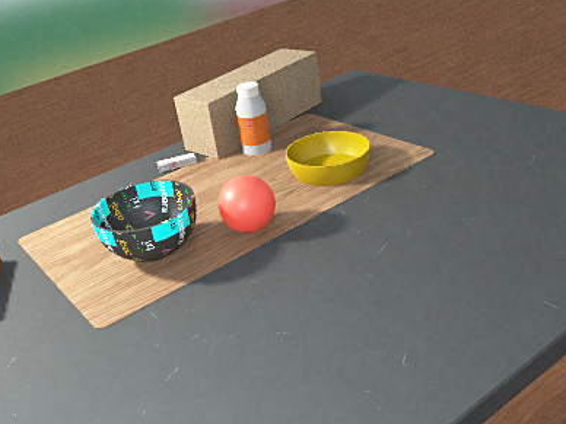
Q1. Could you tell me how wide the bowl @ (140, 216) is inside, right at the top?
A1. 11 cm

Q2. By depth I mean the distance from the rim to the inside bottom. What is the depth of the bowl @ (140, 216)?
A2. 6 cm

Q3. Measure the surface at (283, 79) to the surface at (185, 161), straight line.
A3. 21 cm

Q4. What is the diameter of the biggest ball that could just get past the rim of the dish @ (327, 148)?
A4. 11 cm

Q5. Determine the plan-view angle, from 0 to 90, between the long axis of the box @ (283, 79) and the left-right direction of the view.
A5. 48°

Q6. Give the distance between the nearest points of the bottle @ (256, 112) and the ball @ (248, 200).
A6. 18 cm

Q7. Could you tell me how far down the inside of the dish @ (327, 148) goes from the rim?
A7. 3 cm

